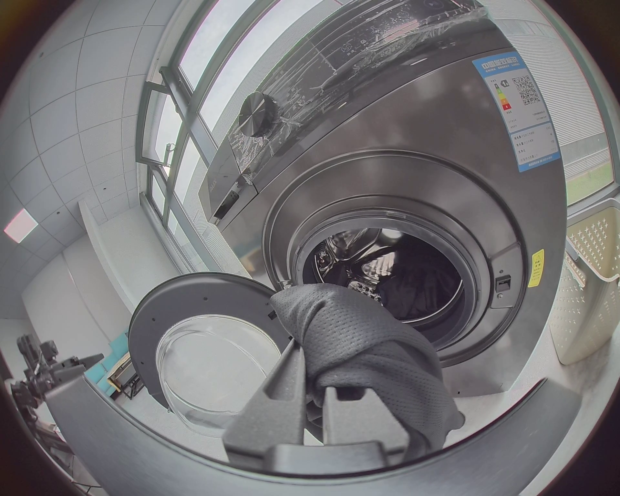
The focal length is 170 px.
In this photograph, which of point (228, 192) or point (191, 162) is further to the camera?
point (191, 162)

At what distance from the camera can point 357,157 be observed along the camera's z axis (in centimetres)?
16.0

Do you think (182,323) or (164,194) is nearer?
(182,323)

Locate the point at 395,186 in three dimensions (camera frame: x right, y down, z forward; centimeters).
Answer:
(9.1, -6.6, 16.3)

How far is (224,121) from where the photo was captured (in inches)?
42.76

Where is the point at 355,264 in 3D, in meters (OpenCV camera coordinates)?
(0.169, 0.064, 0.616)

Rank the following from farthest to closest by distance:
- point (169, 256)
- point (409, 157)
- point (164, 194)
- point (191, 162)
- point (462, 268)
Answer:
point (169, 256), point (164, 194), point (191, 162), point (462, 268), point (409, 157)

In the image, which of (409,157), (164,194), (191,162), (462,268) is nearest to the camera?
(409,157)

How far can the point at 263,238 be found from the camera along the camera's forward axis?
312 mm

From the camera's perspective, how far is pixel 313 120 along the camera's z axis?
15.4 cm

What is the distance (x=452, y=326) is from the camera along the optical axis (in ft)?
0.69

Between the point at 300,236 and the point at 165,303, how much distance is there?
0.984ft

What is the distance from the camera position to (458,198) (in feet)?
0.43

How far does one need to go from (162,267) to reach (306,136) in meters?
3.95

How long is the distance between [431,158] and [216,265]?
2.84m

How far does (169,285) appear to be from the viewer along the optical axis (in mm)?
269

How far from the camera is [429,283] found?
331 mm

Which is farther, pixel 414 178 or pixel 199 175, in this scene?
pixel 199 175

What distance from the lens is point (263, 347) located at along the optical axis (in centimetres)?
31.4

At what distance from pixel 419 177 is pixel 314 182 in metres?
0.12

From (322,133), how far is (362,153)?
0.162 feet

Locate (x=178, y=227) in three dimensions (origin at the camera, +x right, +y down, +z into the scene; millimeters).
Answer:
(-2443, -364, 2586)

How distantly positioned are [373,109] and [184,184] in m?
2.49
